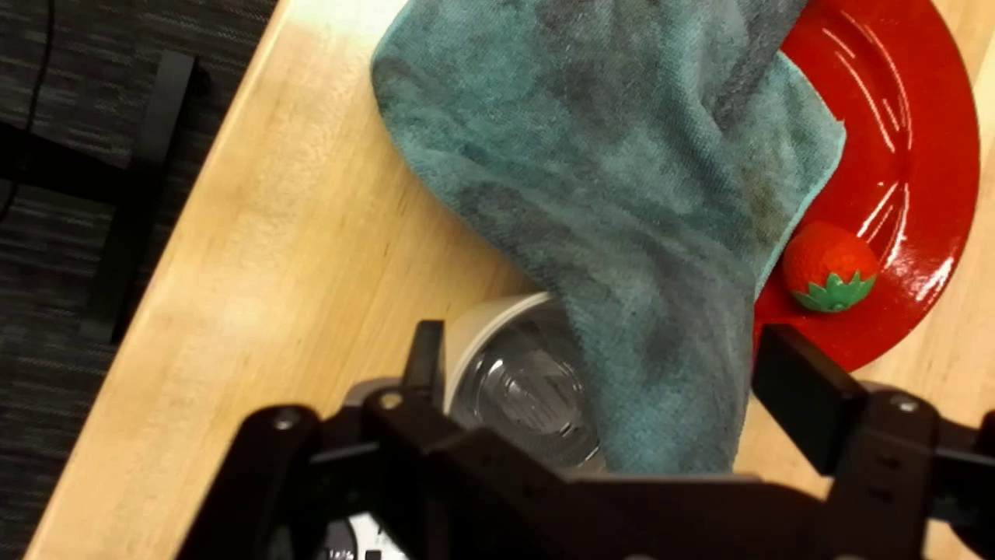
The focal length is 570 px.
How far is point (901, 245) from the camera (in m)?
0.33
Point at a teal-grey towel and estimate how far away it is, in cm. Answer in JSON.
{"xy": [591, 156], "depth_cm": 28.3}
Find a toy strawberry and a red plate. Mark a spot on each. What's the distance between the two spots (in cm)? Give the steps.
Toy strawberry: pixel (831, 265), depth: about 29.4 cm
Red plate: pixel (925, 171), depth: about 32.9 cm
Offset in the image plane: about 9.3 cm
Depth offset = 32.9 - 29.4 = 3.5 cm
Straight-line distance = sqrt(offset in the image plane^2 + depth offset^2) = sqrt(9.3^2 + 3.5^2) = 9.9 cm
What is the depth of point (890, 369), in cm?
34.5
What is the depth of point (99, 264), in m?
1.11
